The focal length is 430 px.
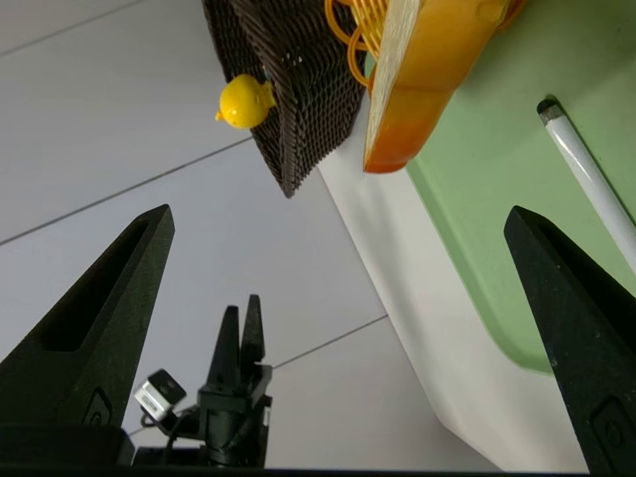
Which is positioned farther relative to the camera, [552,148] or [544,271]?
[552,148]

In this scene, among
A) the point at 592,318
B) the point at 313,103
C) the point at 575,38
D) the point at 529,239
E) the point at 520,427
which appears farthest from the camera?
the point at 520,427

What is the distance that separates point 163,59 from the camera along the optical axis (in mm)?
505

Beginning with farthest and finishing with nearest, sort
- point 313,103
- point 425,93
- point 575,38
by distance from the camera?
point 313,103, point 575,38, point 425,93

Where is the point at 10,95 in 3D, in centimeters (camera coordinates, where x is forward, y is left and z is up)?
(45.6, 33.8, 15.7)

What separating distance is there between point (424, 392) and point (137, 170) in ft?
2.061

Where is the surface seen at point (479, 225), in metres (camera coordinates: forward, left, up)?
(0.308, -0.114, 0.009)

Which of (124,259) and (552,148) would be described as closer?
(124,259)

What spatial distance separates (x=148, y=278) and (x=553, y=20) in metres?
0.187

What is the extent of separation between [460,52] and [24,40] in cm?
44.7

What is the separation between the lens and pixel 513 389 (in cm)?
37.5

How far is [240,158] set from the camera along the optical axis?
31.54 inches

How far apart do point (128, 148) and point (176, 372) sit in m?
0.388

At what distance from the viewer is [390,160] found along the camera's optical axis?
0.629 ft

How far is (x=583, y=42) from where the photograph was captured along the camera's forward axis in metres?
0.171

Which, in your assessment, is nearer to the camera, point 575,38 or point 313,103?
point 575,38

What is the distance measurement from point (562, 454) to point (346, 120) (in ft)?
1.173

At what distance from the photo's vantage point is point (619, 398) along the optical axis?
0.073 meters

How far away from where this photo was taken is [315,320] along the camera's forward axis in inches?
30.15

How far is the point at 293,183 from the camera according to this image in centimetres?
47.4

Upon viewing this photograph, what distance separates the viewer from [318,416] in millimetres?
741

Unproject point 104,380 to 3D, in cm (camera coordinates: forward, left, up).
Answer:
(7.6, 3.9, -2.6)

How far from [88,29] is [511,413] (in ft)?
1.801
